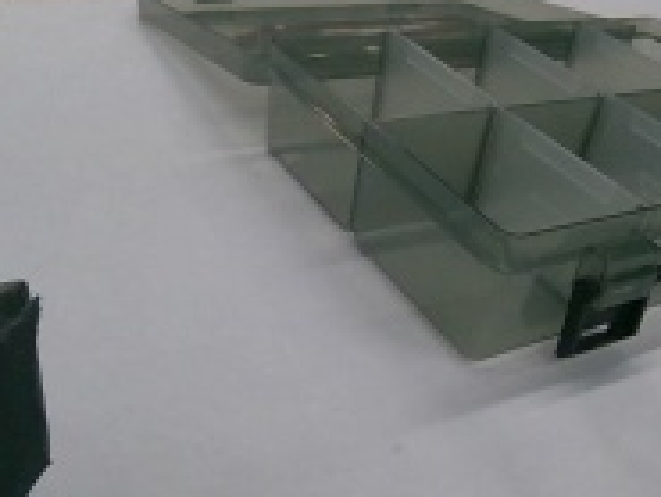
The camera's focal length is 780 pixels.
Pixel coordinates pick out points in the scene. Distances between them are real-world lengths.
Q: Work out how far point (573,352) is from point (284,151). No need to be exact. Tell me briefly.
A: It's about 12 cm.
Q: how far is it point (198,434) to point (455,430)
No need to be exact. Tell me briefly.
A: Close to 6 cm.
Q: What is the Euclidean distance between point (569,395) and point (487,395)? No need to be exact. Tell me briefly.
A: 2 cm or so.
Q: Tell me how far into the scene point (487,395) sits, measured from the camera. No need to be exact. Tell me briefly.
A: About 20 cm from the camera.
Q: Would you say point (455,430) lies more than 40 cm from where the camera is? Yes or no?
A: No
Q: Which is the more distant of point (573,352) and point (48,134)? Tell me briefly.
A: I'd go with point (48,134).
Q: From where this photo was taken, how far away is point (569,395)? No need to be exact. Tell me briefly.
A: I'd estimate 20 cm.
Q: Distance of point (284,151) from the lens? No need to be exact. Tell me briefly.
A: That's 28 cm.
